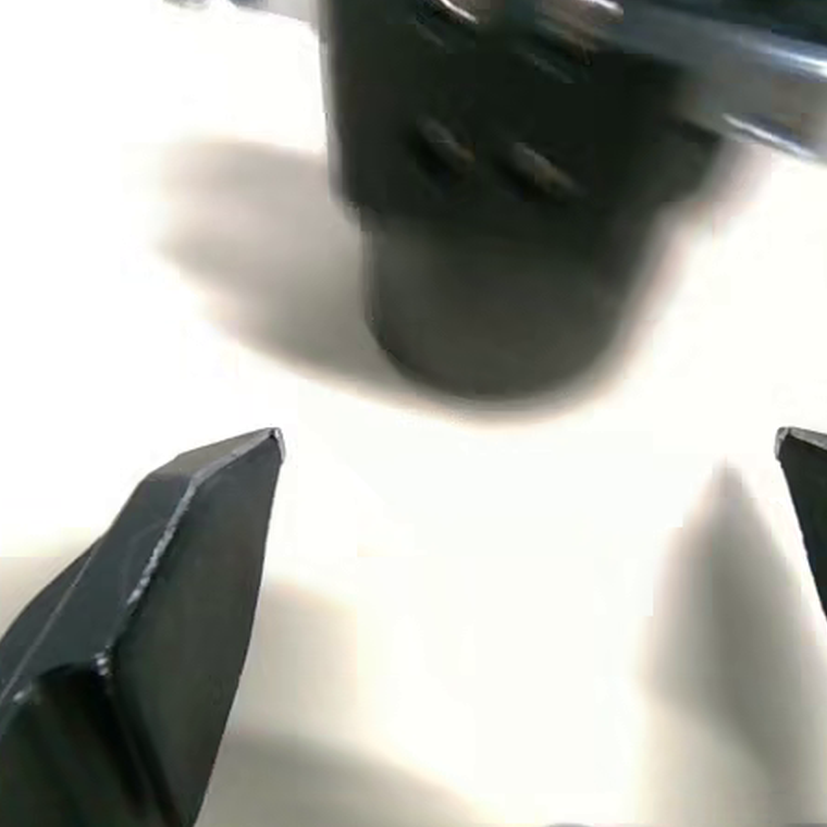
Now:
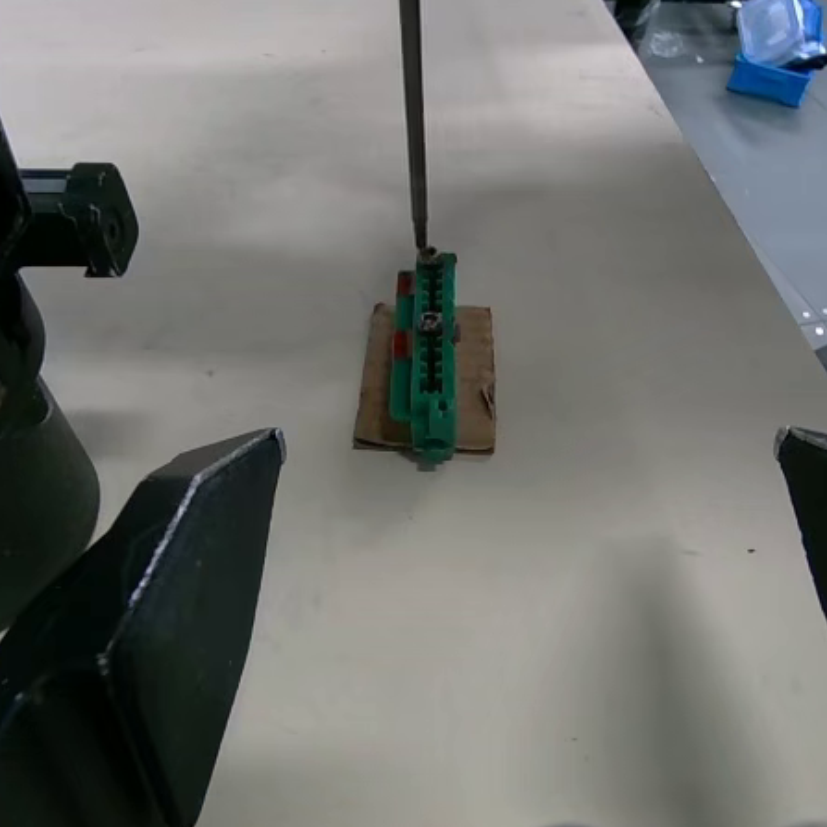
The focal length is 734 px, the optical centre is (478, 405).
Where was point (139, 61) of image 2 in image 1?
out of view
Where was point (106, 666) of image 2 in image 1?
on the gripper
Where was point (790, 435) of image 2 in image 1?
on the gripper
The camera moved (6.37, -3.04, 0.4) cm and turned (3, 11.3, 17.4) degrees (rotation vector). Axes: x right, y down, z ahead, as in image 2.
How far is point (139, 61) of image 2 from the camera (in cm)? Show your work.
Same point in image 1: out of view, so can't triangulate
Estimated depth ≈ 23.6 cm
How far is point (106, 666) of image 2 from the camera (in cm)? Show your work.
Same point in image 1: it moves with the camera, so can't triangulate
Estimated depth ≈ 5.6 cm
